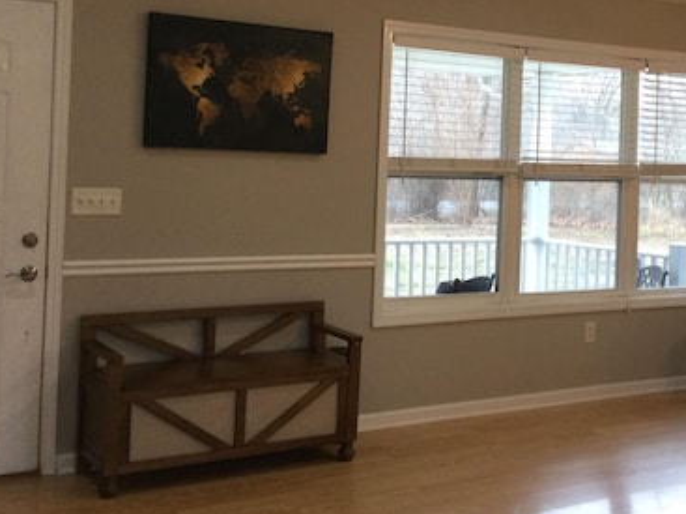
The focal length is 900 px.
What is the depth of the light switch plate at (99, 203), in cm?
380.7
